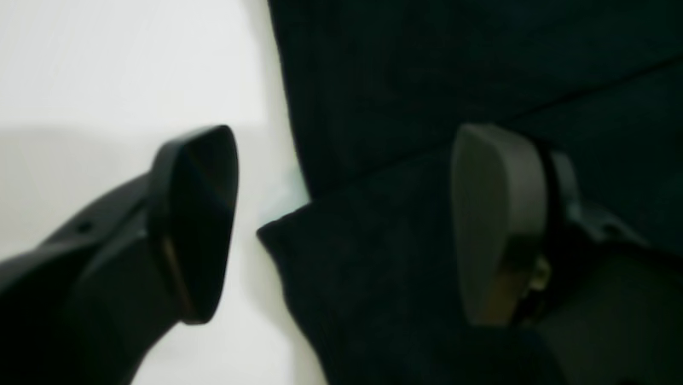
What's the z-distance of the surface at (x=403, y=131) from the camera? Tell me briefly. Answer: The surface at (x=403, y=131) sits 16.6 cm from the camera.
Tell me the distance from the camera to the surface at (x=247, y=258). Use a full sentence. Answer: The surface at (x=247, y=258) appears at a camera distance of 18.0 cm.
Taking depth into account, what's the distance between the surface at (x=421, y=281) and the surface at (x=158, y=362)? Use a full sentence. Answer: Between the surface at (x=421, y=281) and the surface at (x=158, y=362), the distance is 11.3 cm.
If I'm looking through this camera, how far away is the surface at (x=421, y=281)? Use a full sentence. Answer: The z-distance from the camera to the surface at (x=421, y=281) is 17.4 cm.
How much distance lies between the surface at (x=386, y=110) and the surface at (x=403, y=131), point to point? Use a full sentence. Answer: Going straight from the surface at (x=386, y=110) to the surface at (x=403, y=131) covers 1.0 cm.
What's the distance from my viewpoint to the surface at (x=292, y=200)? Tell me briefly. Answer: The surface at (x=292, y=200) is at a depth of 17.2 cm.
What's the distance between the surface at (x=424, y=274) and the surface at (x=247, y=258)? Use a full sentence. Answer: The surface at (x=424, y=274) and the surface at (x=247, y=258) are 6.7 cm apart.
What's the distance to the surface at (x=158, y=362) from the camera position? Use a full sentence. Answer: The z-distance from the camera to the surface at (x=158, y=362) is 19.4 cm.
